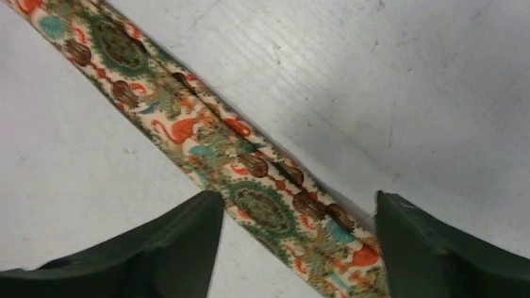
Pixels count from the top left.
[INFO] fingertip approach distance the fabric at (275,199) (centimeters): 2
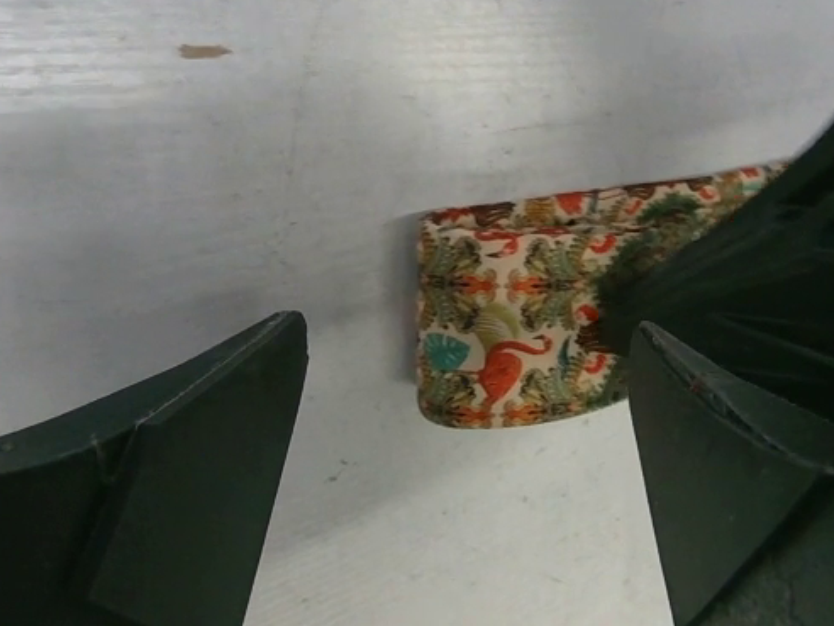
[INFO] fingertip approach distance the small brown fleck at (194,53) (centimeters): 7
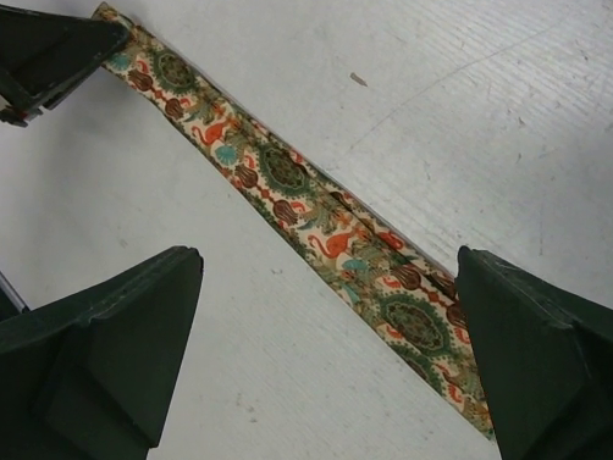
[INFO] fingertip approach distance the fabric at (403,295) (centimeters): 4
